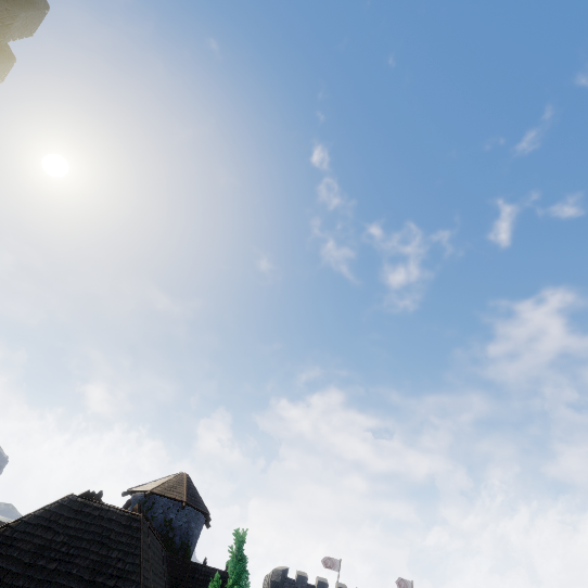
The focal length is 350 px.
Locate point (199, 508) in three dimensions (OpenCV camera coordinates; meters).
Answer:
(-6.40, 14.74, 24.08)

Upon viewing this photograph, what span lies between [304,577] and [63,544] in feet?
129

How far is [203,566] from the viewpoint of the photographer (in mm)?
22419

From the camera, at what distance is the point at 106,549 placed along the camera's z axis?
1249cm

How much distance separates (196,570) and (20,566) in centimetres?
1416

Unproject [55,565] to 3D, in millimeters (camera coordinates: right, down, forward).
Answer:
(-7684, 8848, 11640)

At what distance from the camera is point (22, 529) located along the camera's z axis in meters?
12.5

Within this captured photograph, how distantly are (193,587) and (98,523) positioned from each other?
39.9 ft

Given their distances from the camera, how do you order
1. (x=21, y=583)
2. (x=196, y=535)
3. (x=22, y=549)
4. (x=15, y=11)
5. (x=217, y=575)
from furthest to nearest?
(x=196, y=535), (x=217, y=575), (x=22, y=549), (x=21, y=583), (x=15, y=11)

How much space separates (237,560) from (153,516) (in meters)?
10.7

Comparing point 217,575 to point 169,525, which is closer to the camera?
point 217,575

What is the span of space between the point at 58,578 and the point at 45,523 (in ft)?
7.40

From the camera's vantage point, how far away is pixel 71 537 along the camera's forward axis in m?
12.6

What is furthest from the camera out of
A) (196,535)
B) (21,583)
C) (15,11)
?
(196,535)

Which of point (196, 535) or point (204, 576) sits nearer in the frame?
point (204, 576)

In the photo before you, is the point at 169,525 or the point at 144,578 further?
the point at 169,525

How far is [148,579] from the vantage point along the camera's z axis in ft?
43.6

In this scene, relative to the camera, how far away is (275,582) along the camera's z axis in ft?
133

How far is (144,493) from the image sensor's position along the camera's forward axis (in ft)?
78.5

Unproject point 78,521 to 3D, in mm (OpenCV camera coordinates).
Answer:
(-7907, 8427, 13233)

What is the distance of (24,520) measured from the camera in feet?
42.0

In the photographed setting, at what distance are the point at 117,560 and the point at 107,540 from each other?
0.87 m

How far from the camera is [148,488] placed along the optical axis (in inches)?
949
